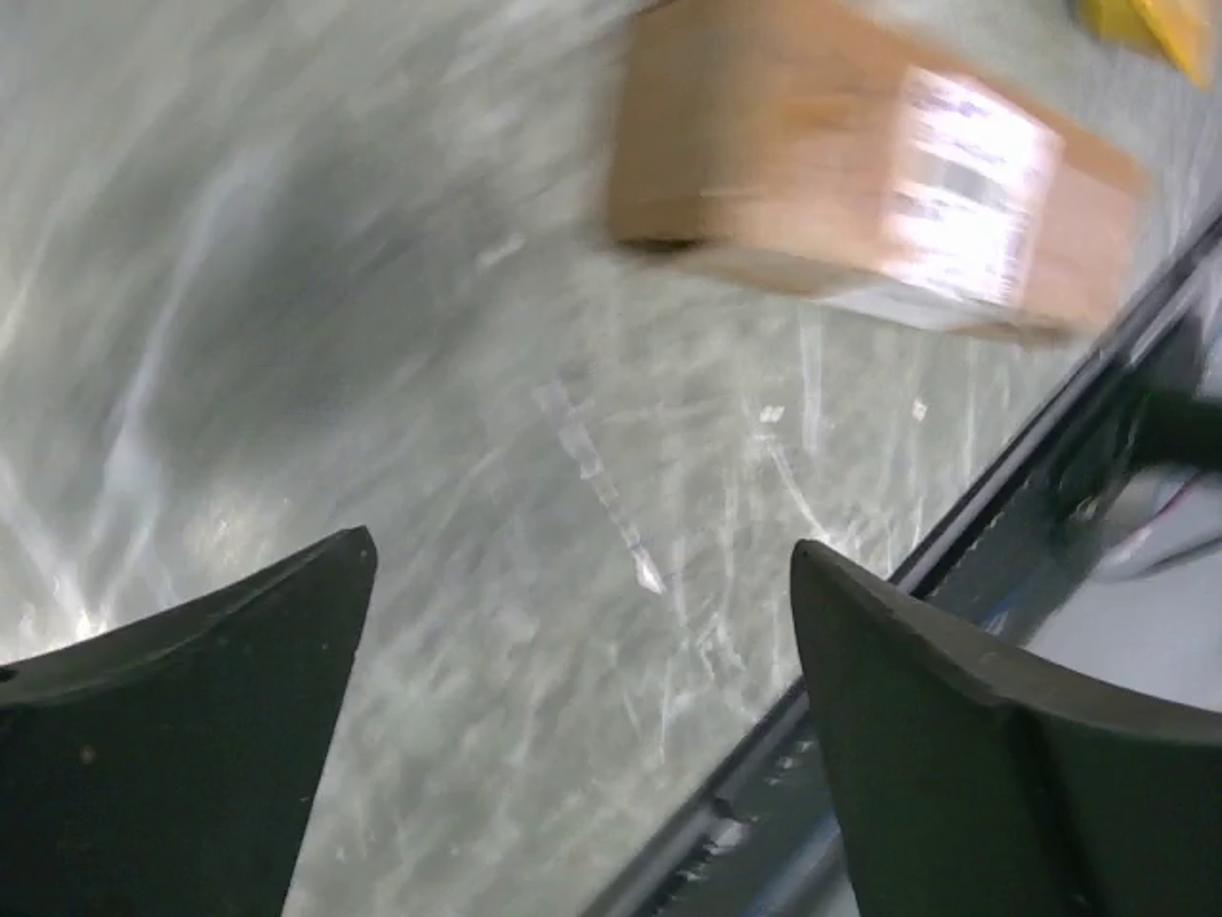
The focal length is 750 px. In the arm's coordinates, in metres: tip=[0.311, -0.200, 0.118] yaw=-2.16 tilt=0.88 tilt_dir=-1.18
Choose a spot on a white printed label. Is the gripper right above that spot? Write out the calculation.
White printed label: at (978, 163)
Spot straight below the gripper: (401, 463)
Gap right in the picture ≈ 0.181 m
Gap up in the picture ≈ 0.100 m
Picture right, in the arm's axes = (cos(yaw), sin(yaw)) = (cos(-2.16), sin(-2.16)) = (-0.556, -0.831)
Picture up, in the arm's axes = (-sin(yaw), cos(yaw)) = (0.831, -0.556)
Move = gap right × picture right + gap up × picture up = 0.181 × (-0.556, -0.831) + 0.100 × (0.831, -0.556) = (-0.018, -0.206) m
New position = tip + move = (0.311, -0.200) + (-0.018, -0.206) = (0.293, -0.406) m
Distance to move = √((-0.018)² + (-0.206)²) = 0.207 m
Lined up (within 0.02 m)? 0.207 ≥ 0.02, so no
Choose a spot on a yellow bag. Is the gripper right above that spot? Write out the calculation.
Yellow bag: at (1186, 39)
Spot straight below the gripper: (401, 463)
Gap right in the picture ≈ 0.380 m
Gap up in the picture ≈ 0.184 m
Picture right, in the arm's axes = (cos(yaw), sin(yaw)) = (cos(-2.16), sin(-2.16)) = (-0.556, -0.831)
Picture up, in the arm's axes = (-sin(yaw), cos(yaw)) = (0.831, -0.556)
Move = gap right × picture right + gap up × picture up = 0.380 × (-0.556, -0.831) + 0.184 × (0.831, -0.556) = (-0.058, -0.418) m
New position = tip + move = (0.311, -0.200) + (-0.058, -0.418) = (0.253, -0.618) m
Distance to move = √((-0.058)² + (-0.418)²) = 0.422 m
Lined up (within 0.02 m)? 0.422 ≥ 0.02, so no
